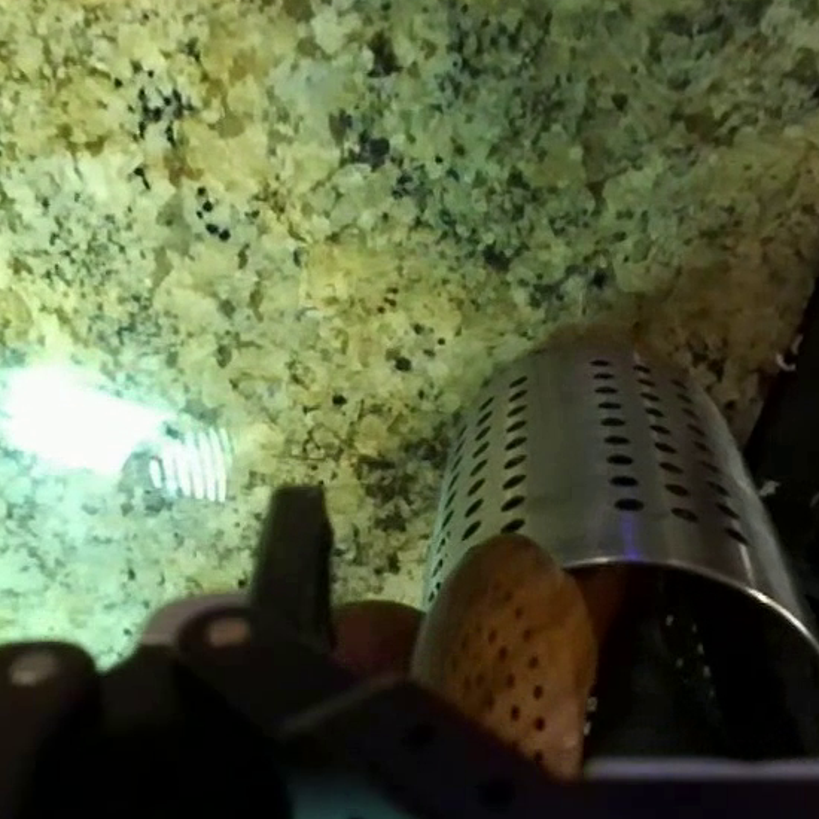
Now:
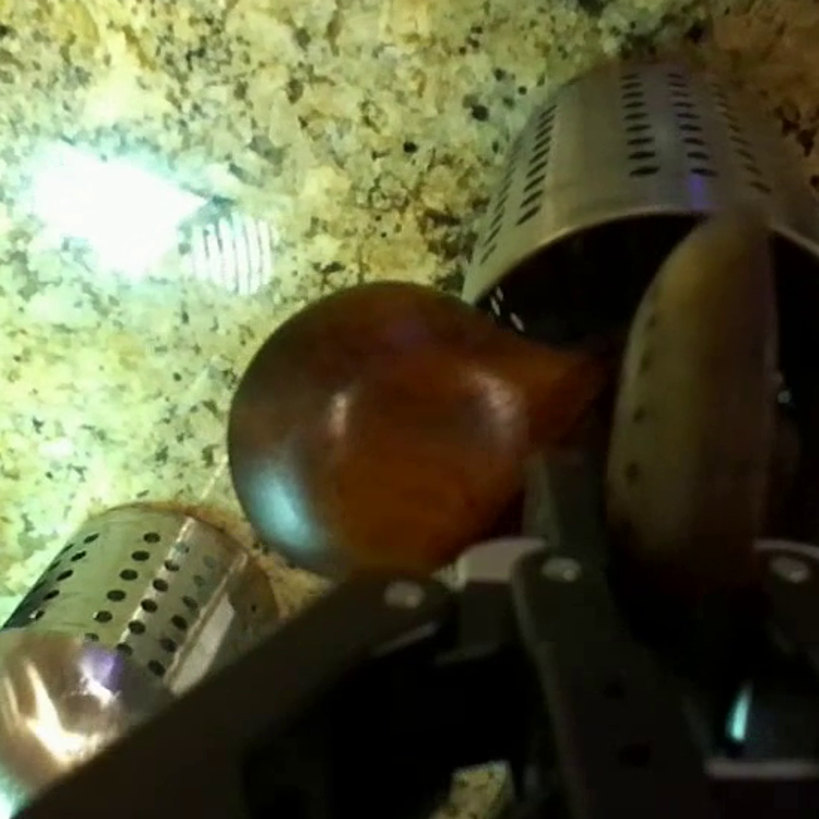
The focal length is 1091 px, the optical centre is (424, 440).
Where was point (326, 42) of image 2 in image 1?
[250, 310]
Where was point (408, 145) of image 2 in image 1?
[337, 398]
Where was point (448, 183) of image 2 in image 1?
[379, 431]
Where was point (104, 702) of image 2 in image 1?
out of view
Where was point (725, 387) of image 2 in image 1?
moved
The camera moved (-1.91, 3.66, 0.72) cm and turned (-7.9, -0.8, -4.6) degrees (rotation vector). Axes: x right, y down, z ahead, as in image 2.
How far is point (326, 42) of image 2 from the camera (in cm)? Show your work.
In image 1: (250, 310)
Lens distortion: small
Corrected for the turn = (250, 310) rotated by (7.9, 0.8, 4.6) degrees = (278, 141)
Disparity in y = 141 − 42 = 99 px
Pixels from centre = 141 − 440 = -299 px
Depth = (focal length × move down − pixels from centre × move ahead) ÷ disparity = (1091 × 3.66 − (-299) × 0.72) ÷ 99 = (3993.06 − (-215.28)) ÷ 99 = 4208.34 ÷ 99 = 42.5 cm
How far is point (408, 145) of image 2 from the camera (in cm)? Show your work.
In image 1: (337, 398)
Lens distortion: small
Corrected for the turn = (337, 398) rotated by (7.9, 0.8, 4.6) degrees = (361, 239)
Disparity in y = 239 − 145 = 94 px
Pixels from centre = 239 − 440 = -201 px
Depth = (focal length × move down − pixels from centre × move ahead) ÷ disparity = (1091 × 3.66 − (-201) × 0.72) ÷ 94 = (3993.06 − (-144.72)) ÷ 94 = 4137.78 ÷ 94 = 44.0 cm
